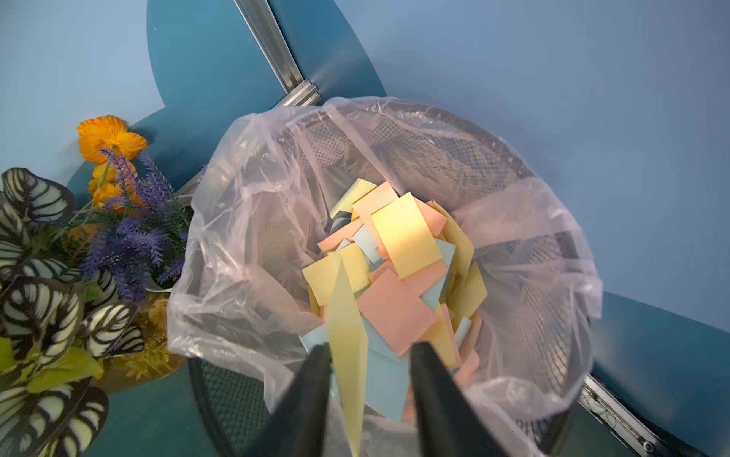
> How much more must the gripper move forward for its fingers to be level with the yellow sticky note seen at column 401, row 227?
Something like 157 mm.
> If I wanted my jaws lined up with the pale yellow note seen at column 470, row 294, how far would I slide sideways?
Maybe 95 mm to the right.
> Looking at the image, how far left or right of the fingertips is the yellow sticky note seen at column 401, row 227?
35 mm to the right or so.
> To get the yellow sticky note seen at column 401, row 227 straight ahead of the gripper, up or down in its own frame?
Shift down.
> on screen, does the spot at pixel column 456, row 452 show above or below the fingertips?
In the image, the spot at pixel column 456, row 452 is below the fingertips.
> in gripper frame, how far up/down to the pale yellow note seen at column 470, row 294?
It's 70 mm down.
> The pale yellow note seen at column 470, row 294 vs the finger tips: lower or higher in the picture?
In the picture, the pale yellow note seen at column 470, row 294 appears higher than the finger tips.
